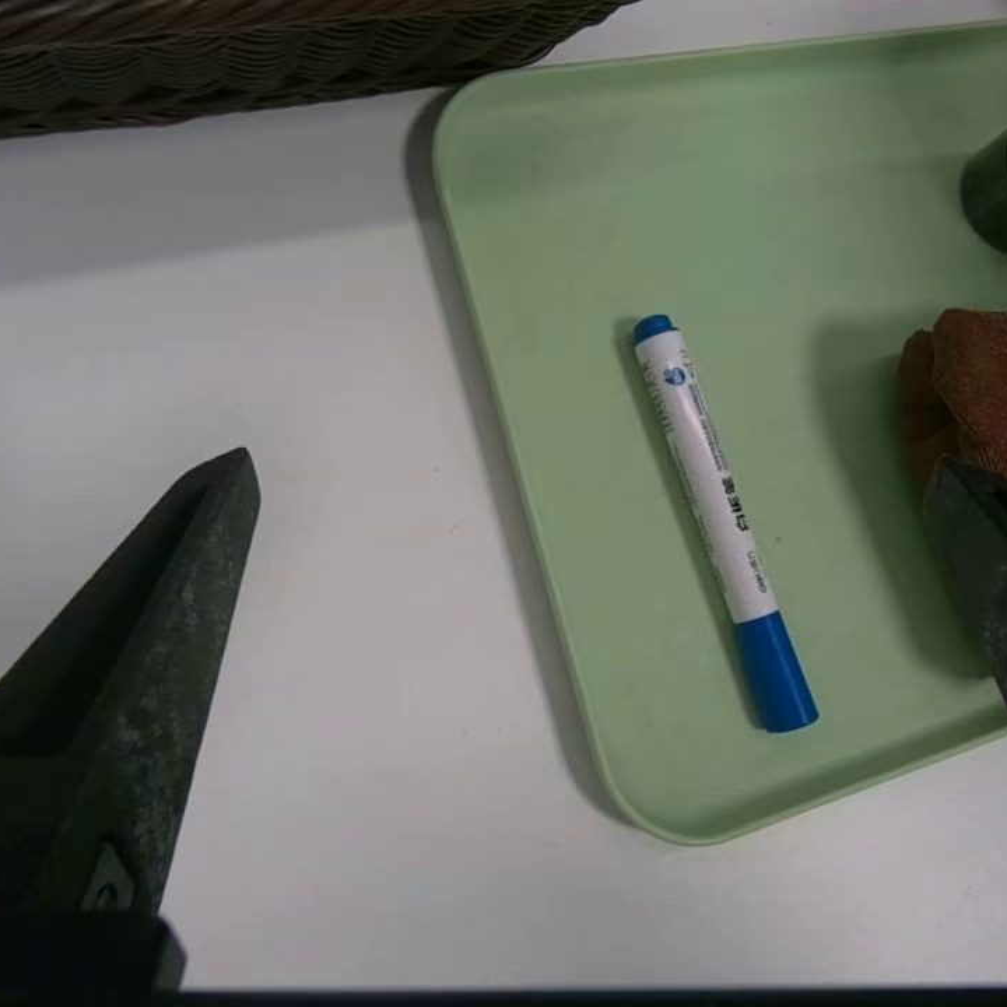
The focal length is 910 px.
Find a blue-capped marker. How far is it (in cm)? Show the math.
Pixel: (765, 648)
Edge pixels: (646, 318), (793, 729)
Apparent size = sqrt((793 - 646)^2 + (729 - 318)^2) = 436 px
Physical size: about 14.3 cm
Depth = focal length * physical size / apparent size = 910 * 14.3 / 436 = 29.8 cm
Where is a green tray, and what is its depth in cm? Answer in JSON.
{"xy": [709, 186], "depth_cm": 33.7}
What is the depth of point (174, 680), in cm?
9.3
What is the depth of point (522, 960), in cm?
27.3
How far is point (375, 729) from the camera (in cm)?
27.6
